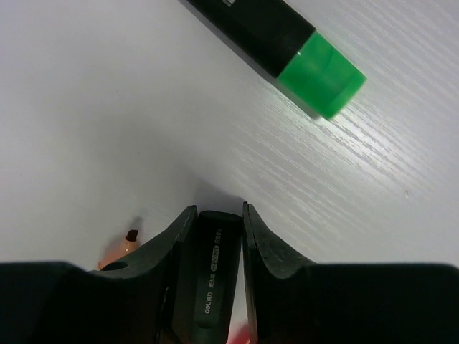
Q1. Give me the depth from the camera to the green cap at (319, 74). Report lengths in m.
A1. 0.122 m.

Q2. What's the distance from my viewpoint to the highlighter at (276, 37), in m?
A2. 0.119 m.

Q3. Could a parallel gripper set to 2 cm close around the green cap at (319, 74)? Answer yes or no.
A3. No.

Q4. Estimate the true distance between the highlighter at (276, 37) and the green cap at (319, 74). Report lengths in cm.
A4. 2.4 cm.

